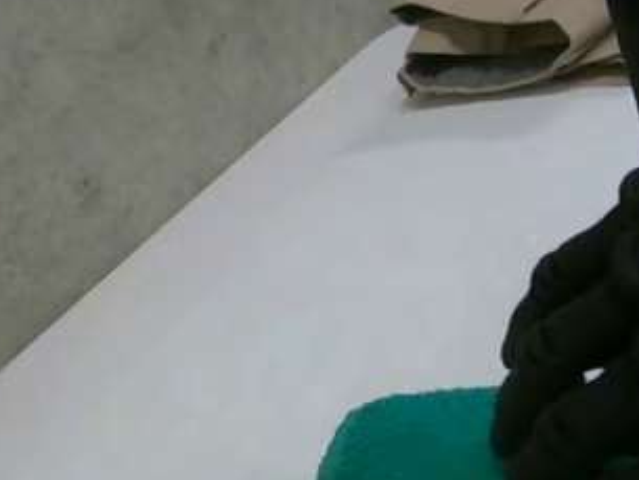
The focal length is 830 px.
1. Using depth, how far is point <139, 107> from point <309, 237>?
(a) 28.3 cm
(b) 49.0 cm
a
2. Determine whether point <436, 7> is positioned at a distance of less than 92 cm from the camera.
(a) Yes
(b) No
a
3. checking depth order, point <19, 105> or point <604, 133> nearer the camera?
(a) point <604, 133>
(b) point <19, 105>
a
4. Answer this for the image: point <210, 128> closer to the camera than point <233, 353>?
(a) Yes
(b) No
b
